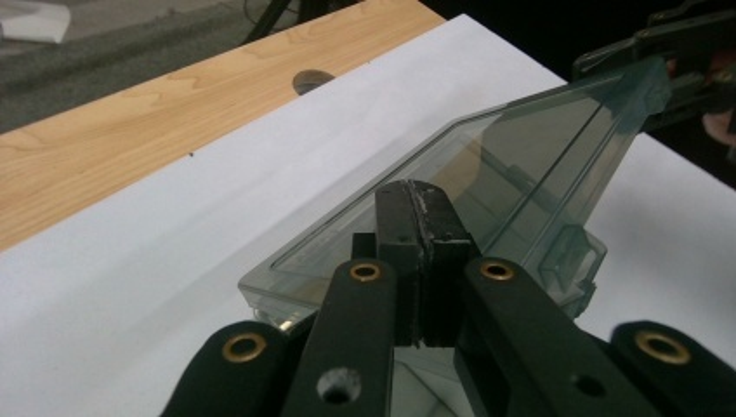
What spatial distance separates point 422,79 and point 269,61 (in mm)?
154

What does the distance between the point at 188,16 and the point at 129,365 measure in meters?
1.61

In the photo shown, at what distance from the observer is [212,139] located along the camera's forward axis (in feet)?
1.00

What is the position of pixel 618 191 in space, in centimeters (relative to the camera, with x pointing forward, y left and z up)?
(35.7, -23.9, 1.6)

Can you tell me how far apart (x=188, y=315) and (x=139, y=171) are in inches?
4.99

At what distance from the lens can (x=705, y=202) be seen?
38.0 centimetres

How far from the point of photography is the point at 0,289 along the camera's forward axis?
0.630 feet

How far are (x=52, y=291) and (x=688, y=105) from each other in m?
0.35

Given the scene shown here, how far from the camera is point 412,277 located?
83mm

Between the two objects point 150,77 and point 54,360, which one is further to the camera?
point 150,77

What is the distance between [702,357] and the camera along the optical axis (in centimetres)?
5.6

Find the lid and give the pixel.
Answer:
[521, 164]

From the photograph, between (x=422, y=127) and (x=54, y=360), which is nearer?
(x=54, y=360)

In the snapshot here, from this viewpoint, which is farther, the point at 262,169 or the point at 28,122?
the point at 28,122

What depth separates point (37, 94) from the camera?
43.18 inches

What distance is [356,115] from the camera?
1.084 ft

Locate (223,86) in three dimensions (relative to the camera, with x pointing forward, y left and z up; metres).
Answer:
(0.340, 0.131, 0.111)

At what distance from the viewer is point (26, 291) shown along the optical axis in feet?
0.64
